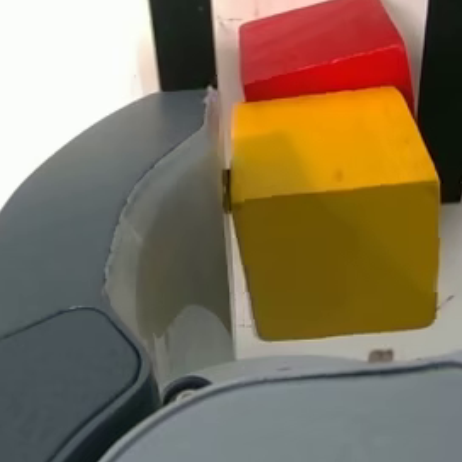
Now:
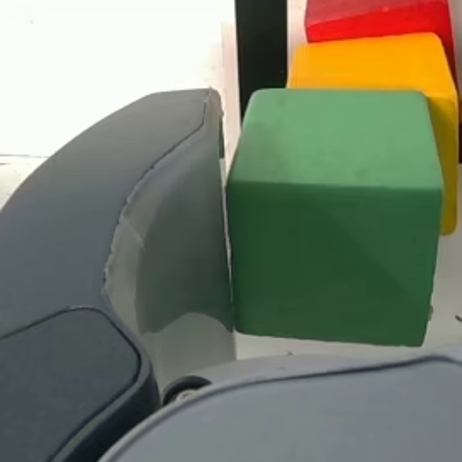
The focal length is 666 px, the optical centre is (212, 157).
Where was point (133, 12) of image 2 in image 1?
[36, 66]
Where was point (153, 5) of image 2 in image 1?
[60, 57]
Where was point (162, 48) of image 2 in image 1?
[74, 104]
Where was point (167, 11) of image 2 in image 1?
[76, 62]
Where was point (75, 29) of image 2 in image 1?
out of view
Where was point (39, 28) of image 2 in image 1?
out of view
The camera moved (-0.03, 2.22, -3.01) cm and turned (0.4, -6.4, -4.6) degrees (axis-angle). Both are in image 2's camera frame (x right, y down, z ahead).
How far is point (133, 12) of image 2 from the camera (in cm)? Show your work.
Match in image 1: (36, 66)
Lens distortion: small
With the camera's turn undone = (36, 66) rotated by (-0.4, 6.4, 4.6) degrees = (121, 62)
Disparity in y = 62 − 12 = 50 px
Pixels from centre = 62 − 157 = -95 px
Depth = (focal length × move down − pixels from centre × move ahead) ÷ disparity = (666 × 2.22 − (-95) × (-3.01)) ÷ 50 = (1478.52 − 285.95) ÷ 50 = 1192.57 ÷ 50 = 23.9 cm
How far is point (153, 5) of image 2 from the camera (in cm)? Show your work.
Match in image 1: (60, 57)
Lens distortion: small
With the camera's turn undone = (60, 57) rotated by (-0.4, 6.4, 4.6) degrees = (145, 55)
Disparity in y = 55 − 5 = 50 px
Pixels from centre = 55 − 157 = -102 px
Depth = (focal length × move down − pixels from centre × move ahead) ÷ disparity = (666 × 2.22 − (-102) × (-3.01)) ÷ 50 = (1478.52 − 307.02) ÷ 50 = 1171.5 ÷ 50 = 23.4 cm
